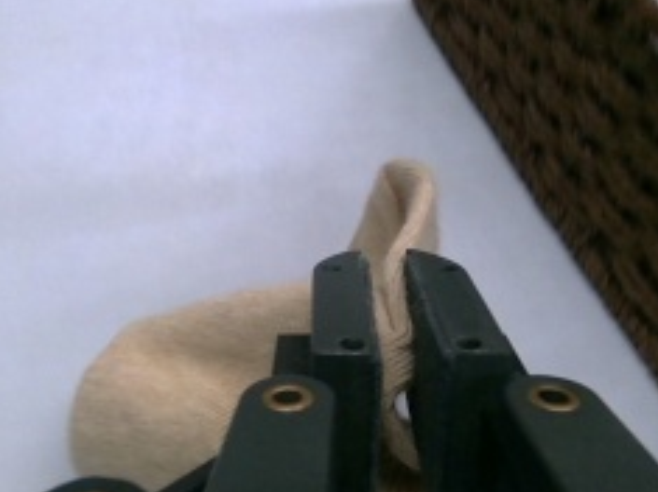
how far between the surface at (264, 34) and the surface at (261, 163)
No need to be exact.

around 7 cm

The surface at (575, 409) is it farther from camera than the surface at (399, 169)? Write 1 for yes and 0 for no.

0

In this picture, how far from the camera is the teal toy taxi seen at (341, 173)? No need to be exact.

I'd need a view that shows the teal toy taxi, and this one doesn't.

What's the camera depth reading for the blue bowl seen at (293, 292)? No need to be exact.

I don't see a blue bowl.

How far is the brown wicker basket seen at (623, 143) from me, looking through this camera? No need to be exact.

around 17 cm

